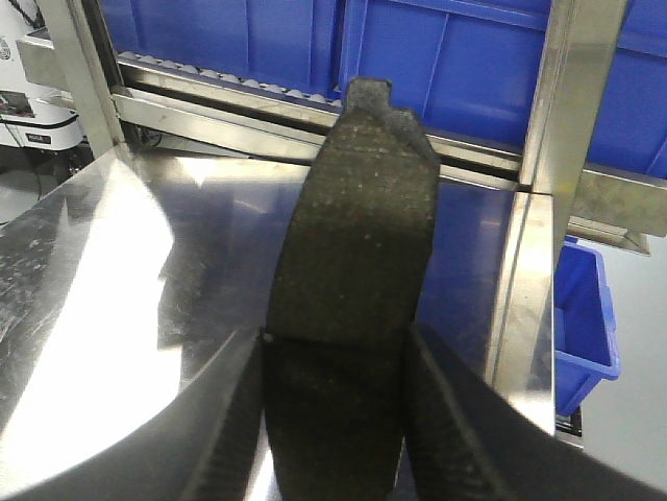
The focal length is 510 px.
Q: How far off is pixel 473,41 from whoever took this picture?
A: 62.6 centimetres.
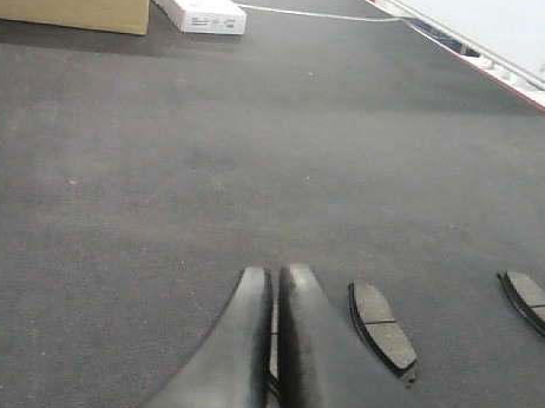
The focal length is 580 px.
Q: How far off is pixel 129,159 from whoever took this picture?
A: 68.5 centimetres.
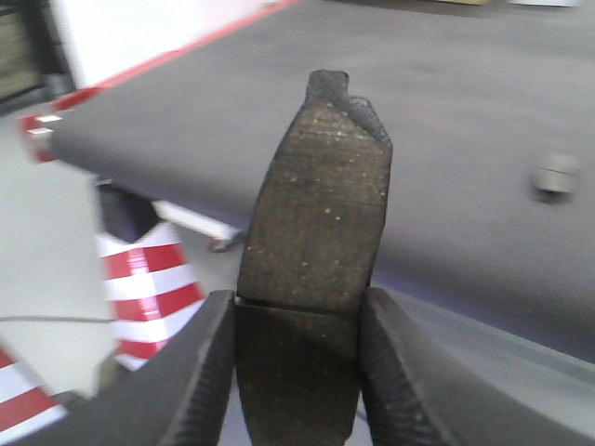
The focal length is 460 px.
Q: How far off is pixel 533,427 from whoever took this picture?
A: 6.3 centimetres.
